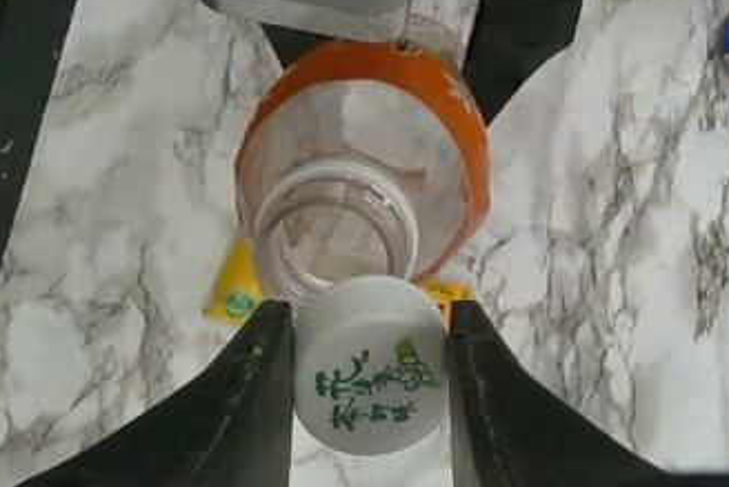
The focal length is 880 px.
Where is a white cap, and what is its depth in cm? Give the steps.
Location: (372, 381)
Edge pixels: (372, 276), (372, 454)
Apparent size = 454 − 276 = 178 px
True size ≈ 3.1 cm
Distance from the camera = focal length × true size ÷ apparent size = 880 × 3.1 ÷ 178 = 15.3 cm
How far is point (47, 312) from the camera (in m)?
0.414
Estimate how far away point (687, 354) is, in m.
0.512
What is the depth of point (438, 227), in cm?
18.9
